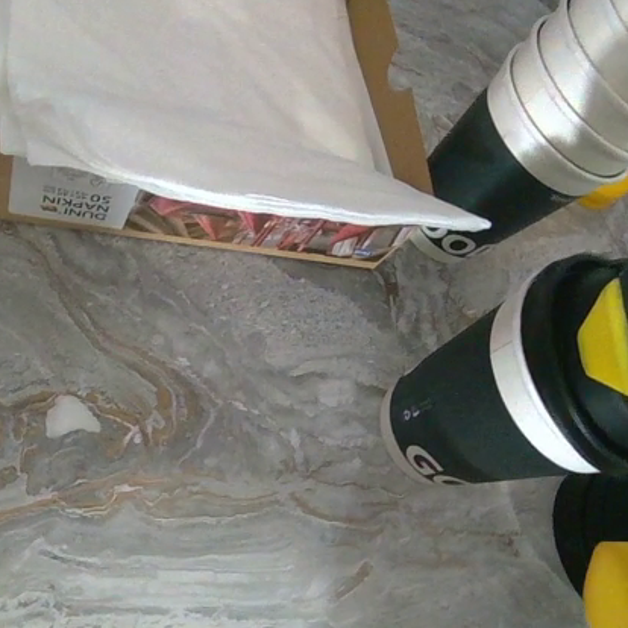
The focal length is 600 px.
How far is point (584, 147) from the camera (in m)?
0.276
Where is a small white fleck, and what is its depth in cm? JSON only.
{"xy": [70, 416], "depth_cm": 24.7}
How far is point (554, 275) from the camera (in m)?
0.229
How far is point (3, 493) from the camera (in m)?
0.226
